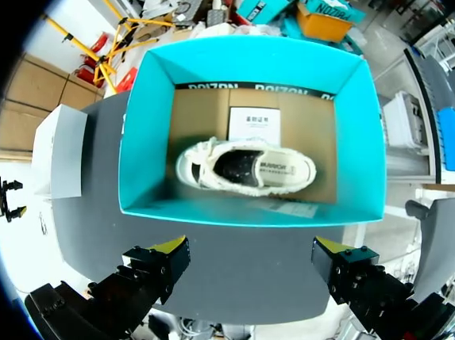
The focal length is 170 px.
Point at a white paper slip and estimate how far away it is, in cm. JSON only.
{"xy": [248, 122], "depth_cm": 34.6}
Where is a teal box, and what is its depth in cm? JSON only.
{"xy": [175, 64], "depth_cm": 24.8}
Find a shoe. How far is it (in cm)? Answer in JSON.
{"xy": [250, 167], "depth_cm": 25.7}
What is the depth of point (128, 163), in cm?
20.9
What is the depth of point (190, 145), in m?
0.345
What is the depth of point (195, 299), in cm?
35.2
